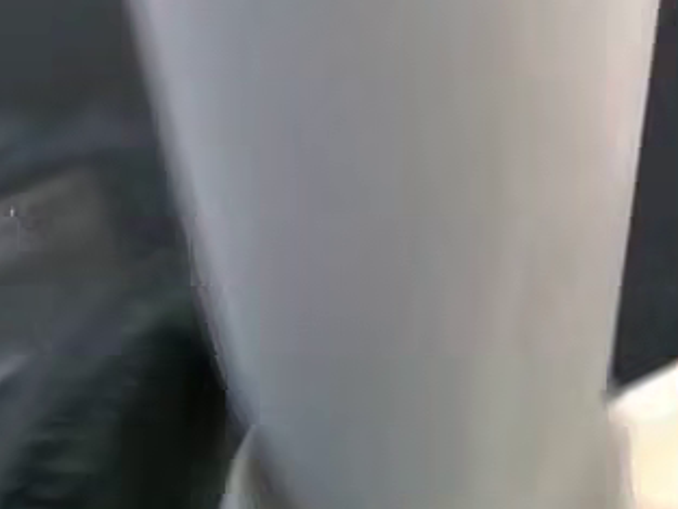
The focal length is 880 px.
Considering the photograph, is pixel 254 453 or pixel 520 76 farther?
pixel 254 453

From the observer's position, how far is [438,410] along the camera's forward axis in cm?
6.9

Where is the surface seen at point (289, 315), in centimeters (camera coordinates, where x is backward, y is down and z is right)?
(-6.6, 0.4, -0.4)

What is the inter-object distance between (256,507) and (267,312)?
0.025 metres

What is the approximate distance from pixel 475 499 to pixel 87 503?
0.032 m

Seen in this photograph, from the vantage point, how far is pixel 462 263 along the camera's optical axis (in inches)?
2.41

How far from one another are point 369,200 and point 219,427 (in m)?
0.033

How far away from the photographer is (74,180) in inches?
10.69

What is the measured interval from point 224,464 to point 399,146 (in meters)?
0.040

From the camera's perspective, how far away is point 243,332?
0.071 meters

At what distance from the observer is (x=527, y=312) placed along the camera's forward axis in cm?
6.5

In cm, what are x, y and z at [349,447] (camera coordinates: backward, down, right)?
(-7.3, 1.6, 0.1)

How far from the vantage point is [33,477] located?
65 millimetres

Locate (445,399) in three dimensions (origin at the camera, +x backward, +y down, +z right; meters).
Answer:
(-0.069, 0.011, 0.008)

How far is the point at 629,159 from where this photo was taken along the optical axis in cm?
6.5

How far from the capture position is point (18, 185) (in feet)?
0.900

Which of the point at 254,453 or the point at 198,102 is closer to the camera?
the point at 198,102

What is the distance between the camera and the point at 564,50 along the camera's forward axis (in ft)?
0.180

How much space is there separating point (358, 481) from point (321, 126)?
0.110 ft
